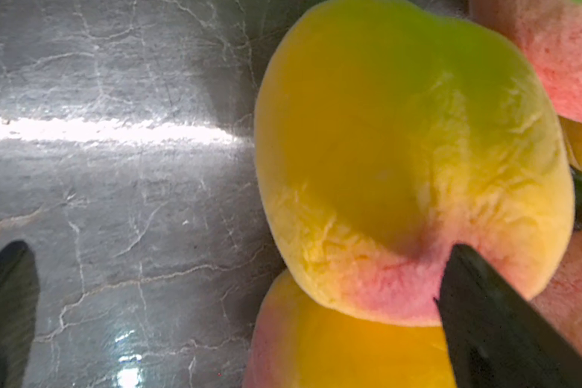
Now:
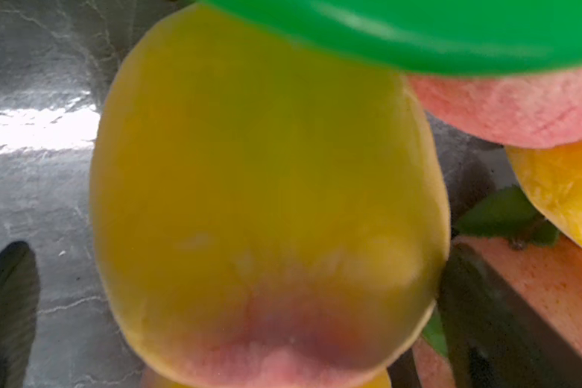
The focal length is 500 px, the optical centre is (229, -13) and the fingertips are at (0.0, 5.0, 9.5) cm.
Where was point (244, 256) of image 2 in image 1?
[423, 189]
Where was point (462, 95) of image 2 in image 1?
[571, 81]
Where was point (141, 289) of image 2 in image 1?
[328, 212]
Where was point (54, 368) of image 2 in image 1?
[166, 331]
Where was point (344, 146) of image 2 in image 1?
[502, 113]
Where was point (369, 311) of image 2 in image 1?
[518, 246]
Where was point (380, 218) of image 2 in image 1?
[527, 171]
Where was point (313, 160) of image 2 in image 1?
[479, 123]
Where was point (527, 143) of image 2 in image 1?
out of view
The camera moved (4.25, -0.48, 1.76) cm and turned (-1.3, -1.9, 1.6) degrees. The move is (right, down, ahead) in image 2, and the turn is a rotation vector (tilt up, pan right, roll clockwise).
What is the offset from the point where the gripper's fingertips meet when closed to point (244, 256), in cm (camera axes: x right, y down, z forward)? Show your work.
Match in image 1: (423, 189)
Lens distortion: small
Without the rotation = (423, 189) rotated by (1.3, 1.9, -1.6) degrees = (446, 173)
Disparity in x = 446 − 244 = 202 px
Pixels from centre = 446 − 229 = 217 px
Depth = (focal length × move right − pixels from centre × move ahead) / disparity = (500 × 4.25 − 217 × 1.76) / 202 = (2125 − 381.92) / 202 = 1743.08 / 202 = 8.6 cm
Right of the camera ≈ 0.3 cm
Down from the camera ≈ 4.3 cm
From the fingertips = (right, down, depth) − fingertips = (0.3, 4.3, 8.6) − (0.0, 5.0, 9.5) = (0.3, -0.7, -0.9) cm
Between the fingers? maybe
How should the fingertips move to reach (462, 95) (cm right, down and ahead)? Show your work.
Match in image 1: (571, 81)
Lens distortion: small
Without the rotation = (571, 81) rotated by (1.3, 1.9, -1.6) degrees = (597, 61)
Disparity in x = 597 − 462 = 135 px
Pixels from centre = 597 − 229 = 368 px
Depth = (focal length × move right − pixels from centre × move ahead) / disparity = (500 × 4.25 − 368 × 1.76) / 135 = (2125 − 647.68) / 135 = 1477.32 / 135 = 10.9 cm
Right of the camera ≈ 5.1 cm
Down from the camera ≈ 2.2 cm
From the fingertips = (right, down, depth) − fingertips = (5.1, 2.2, 10.9) − (0.0, 5.0, 9.5) = (5.1, -2.8, 1.4) cm
Between the fingers? no
